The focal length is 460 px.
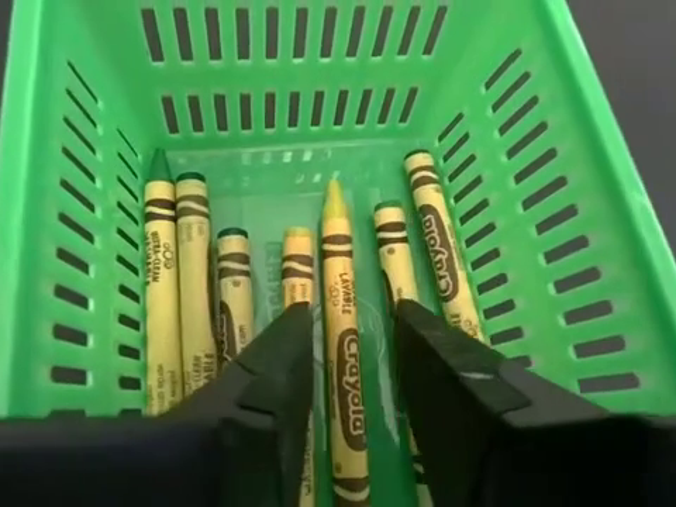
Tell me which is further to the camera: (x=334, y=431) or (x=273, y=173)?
(x=273, y=173)

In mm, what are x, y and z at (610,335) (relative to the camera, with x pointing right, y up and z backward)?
(52, -16, -90)

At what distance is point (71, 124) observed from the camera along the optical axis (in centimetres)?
8.6

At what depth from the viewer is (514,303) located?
0.116 metres

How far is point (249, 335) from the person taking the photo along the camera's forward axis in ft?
0.373

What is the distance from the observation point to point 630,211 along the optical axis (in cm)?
8.6

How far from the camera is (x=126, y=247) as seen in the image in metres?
0.108

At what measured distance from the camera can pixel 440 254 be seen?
129 millimetres

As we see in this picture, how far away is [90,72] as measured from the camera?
9.5 centimetres

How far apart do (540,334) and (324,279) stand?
0.170ft

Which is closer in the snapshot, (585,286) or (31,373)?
(31,373)

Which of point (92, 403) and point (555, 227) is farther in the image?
point (555, 227)

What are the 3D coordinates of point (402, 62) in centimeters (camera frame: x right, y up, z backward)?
(1.7, 5.1, -12.3)

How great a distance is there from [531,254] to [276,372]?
0.069m

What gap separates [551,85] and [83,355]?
0.355 ft

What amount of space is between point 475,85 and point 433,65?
0.012 m

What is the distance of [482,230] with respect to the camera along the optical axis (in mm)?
126

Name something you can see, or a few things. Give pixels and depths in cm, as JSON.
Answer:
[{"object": "yellow-green crayon", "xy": [341, 345], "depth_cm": 10.7}]
